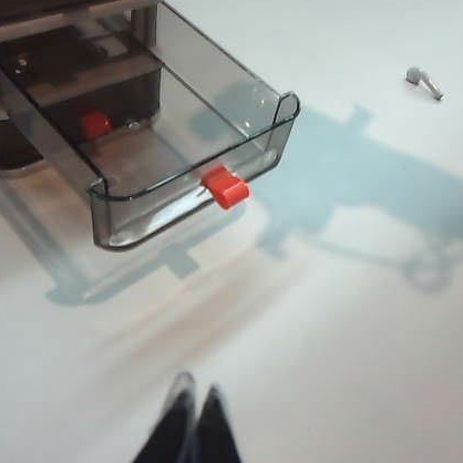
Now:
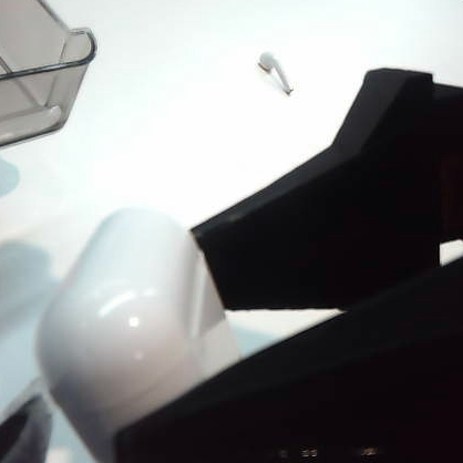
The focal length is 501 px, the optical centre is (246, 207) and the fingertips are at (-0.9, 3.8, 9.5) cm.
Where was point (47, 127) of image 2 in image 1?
[269, 165]
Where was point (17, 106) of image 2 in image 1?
[249, 154]
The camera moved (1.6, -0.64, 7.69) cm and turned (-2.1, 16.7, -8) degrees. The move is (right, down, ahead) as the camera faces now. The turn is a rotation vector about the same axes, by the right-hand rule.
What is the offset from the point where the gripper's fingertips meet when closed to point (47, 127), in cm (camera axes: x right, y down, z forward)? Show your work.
In image 1: (269, 165)
Lens distortion: small
With the camera's turn undone = (269, 165) rotated by (2.1, -16.7, 8) degrees = (128, 138)
Shift in x = 128 − 47 = 81 px
Pixels from centre = 128 − 246 = -118 px
Depth = (focal length × move right − pixels from centre × move ahead) ÷ shift = (501 × 1.6 − (-118) × 7.69) ÷ 81 = (801.6 − (-907.42)) ÷ 81 = 1709.02 ÷ 81 = 21.1 cm
Right of the camera = (x − centre x) × depth ÷ focal length = (47 − 246) × 21.1 ÷ 501 = -8.4 cm
Down from the camera = (y − centre y) × depth ÷ focal length = (127 − 207) × 21.1 ÷ 501 = -3.4 cm
From the fingertips = (right, down, depth) − fingertips = (-8.4, -3.4, 21.1) − (-0.9, 3.8, 9.5) = (-7.5, -7.2, 11.6) cm
Between the fingers? no
